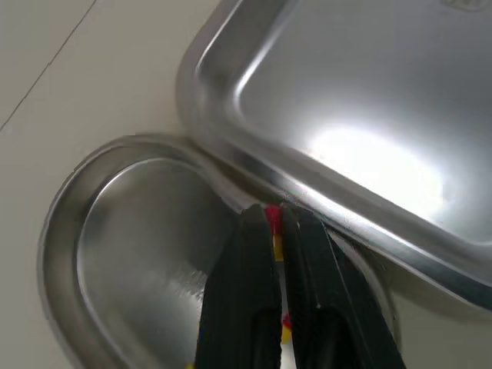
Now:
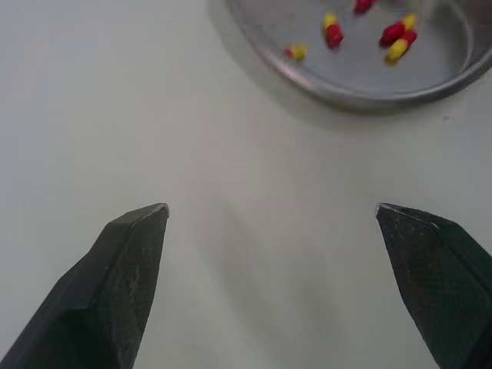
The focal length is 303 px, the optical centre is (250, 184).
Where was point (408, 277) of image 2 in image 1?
on the gripper
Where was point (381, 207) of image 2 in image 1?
on the gripper
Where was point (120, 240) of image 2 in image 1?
on the gripper
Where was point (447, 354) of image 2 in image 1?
on the gripper
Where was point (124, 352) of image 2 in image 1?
on the gripper
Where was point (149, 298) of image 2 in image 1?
on the gripper
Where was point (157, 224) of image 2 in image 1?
on the gripper
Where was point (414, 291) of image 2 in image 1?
on the gripper
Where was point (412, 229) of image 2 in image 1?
on the gripper
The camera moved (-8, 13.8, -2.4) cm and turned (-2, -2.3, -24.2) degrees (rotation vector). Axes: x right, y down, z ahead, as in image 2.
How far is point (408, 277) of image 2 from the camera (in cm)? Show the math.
Match in image 1: it moves with the camera, so can't triangulate
Depth by eye ≈ 8.4 cm
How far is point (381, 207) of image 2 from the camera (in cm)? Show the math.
Match in image 1: it moves with the camera, so can't triangulate
Depth by eye ≈ 10.1 cm
